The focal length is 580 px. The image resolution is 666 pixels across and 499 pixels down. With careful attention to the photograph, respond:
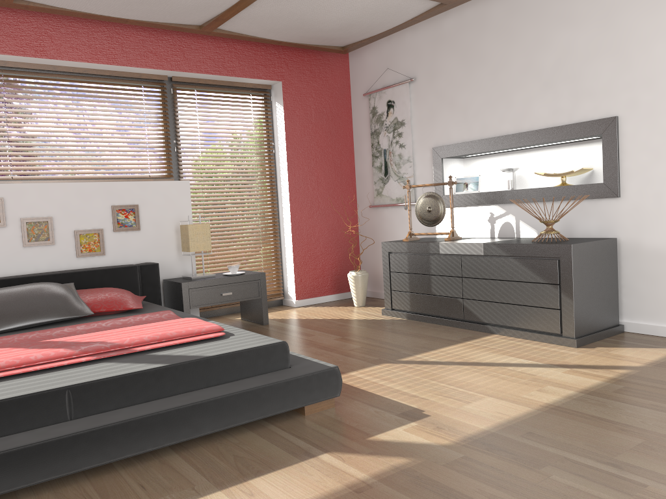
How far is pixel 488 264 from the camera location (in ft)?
12.6

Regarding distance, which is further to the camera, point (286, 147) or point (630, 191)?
point (286, 147)

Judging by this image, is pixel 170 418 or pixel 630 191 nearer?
pixel 170 418

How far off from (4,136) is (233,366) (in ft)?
9.80

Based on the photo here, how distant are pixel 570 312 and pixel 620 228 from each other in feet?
2.38

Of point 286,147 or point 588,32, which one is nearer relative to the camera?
point 588,32

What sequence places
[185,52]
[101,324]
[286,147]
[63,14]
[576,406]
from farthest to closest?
[286,147] → [185,52] → [63,14] → [101,324] → [576,406]

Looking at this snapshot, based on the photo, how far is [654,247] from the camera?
3.52 metres

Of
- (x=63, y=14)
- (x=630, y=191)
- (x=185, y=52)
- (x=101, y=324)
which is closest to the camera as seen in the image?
(x=101, y=324)

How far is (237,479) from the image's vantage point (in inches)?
76.2

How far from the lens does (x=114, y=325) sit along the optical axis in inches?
121

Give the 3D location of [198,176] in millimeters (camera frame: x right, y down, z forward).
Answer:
(-1173, -639, 5037)

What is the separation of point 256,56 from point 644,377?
399 centimetres

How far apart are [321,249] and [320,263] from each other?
5.2 inches

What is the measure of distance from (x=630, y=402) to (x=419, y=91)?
10.9 feet

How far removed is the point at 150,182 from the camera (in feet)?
14.8

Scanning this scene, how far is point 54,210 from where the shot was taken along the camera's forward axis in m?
4.12

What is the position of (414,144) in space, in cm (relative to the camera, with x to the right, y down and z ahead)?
(72, -93, 511)

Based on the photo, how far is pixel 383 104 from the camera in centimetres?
537

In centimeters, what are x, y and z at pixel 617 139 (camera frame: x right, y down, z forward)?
(179, -69, 363)

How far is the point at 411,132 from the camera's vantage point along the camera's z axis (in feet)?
16.7

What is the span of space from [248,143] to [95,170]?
1402 millimetres

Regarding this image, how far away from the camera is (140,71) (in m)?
4.65
